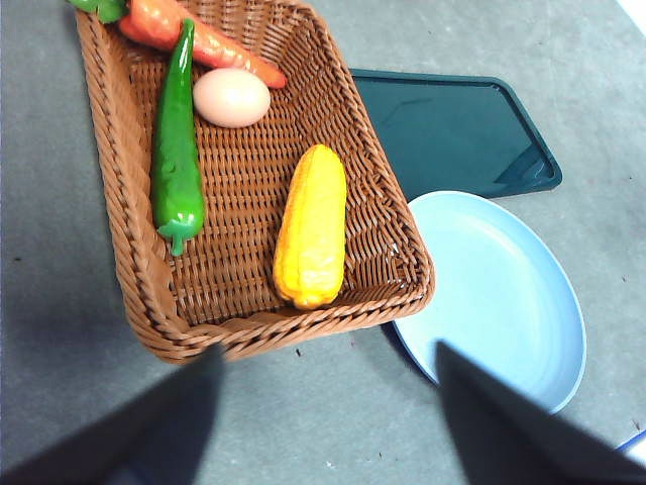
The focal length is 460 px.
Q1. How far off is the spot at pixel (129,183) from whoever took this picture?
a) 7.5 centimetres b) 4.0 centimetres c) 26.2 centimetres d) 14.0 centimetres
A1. c) 26.2 centimetres

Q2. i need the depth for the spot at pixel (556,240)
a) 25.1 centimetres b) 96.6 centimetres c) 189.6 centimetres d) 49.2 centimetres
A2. d) 49.2 centimetres

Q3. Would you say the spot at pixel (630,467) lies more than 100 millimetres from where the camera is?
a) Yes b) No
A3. b) No

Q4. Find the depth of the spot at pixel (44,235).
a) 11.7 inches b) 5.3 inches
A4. a) 11.7 inches

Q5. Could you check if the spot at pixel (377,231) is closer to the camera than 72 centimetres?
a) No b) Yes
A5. b) Yes

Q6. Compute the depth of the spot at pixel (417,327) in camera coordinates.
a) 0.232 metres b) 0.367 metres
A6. b) 0.367 metres

